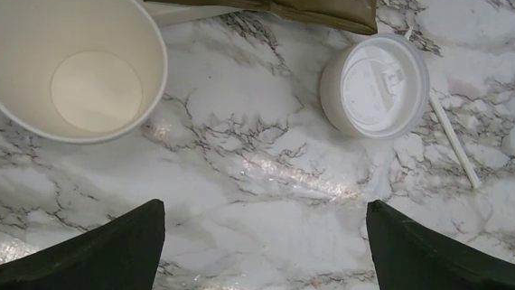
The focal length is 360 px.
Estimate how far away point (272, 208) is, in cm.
32.9
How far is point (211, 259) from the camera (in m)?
0.307
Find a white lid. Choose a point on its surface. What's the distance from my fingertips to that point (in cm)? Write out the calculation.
Where the fingertips would meet: at (265, 209), depth ≈ 14.9 cm
White lid: at (385, 75), depth ≈ 31.8 cm
Forward = object depth − fingertip depth = 31.8 − 14.9 = 16.9 cm
Right of the fingertips ≈ 10.1 cm
Down from the fingertips ≈ -10.0 cm
Total distance = √(forward² + right² + down²) = √(16.9² + 10.1² + (-10.0)²) = 22.1 cm
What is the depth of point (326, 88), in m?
0.319
